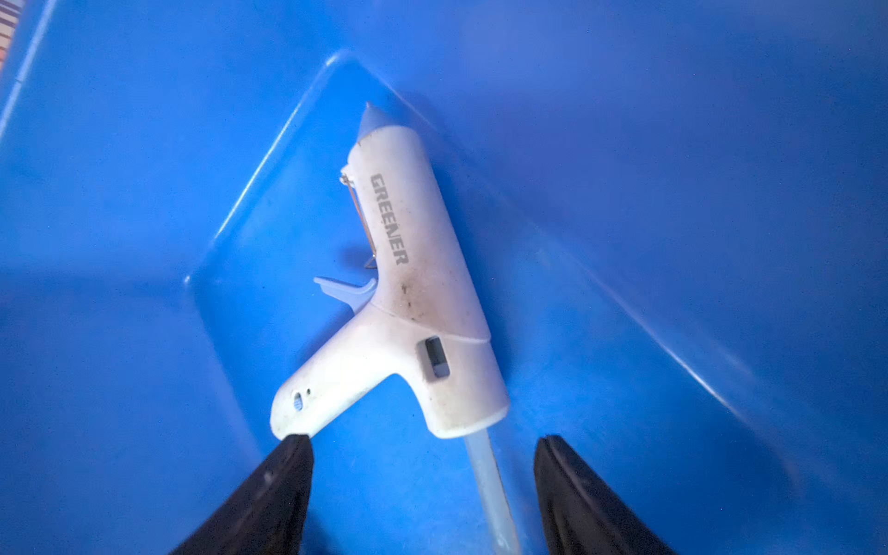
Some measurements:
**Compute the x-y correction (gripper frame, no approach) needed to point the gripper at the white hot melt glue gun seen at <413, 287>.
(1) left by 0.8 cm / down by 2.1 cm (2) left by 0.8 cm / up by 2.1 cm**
(2)

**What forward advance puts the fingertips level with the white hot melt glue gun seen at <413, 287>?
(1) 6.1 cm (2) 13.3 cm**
(1)

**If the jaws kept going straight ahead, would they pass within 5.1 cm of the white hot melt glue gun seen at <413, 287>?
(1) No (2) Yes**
(2)

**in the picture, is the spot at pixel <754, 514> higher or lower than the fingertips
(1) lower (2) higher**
(1)

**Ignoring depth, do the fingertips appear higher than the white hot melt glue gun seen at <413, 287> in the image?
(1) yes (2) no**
(2)

